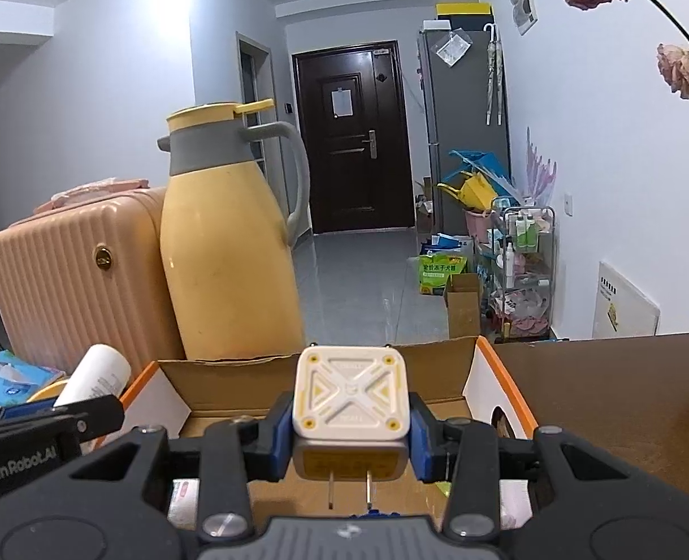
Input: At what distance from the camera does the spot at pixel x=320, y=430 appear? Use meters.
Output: Approximately 0.118 m.
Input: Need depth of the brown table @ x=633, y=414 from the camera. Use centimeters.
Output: Approximately 32.7 cm.
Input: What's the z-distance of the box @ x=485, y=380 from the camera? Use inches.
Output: Approximately 13.7 in.
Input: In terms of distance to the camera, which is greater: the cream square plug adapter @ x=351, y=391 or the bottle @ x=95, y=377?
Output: The bottle.
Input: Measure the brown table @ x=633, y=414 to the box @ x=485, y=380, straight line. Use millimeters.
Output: Approximately 167 mm.
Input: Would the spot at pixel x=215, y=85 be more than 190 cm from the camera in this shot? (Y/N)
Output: Y.
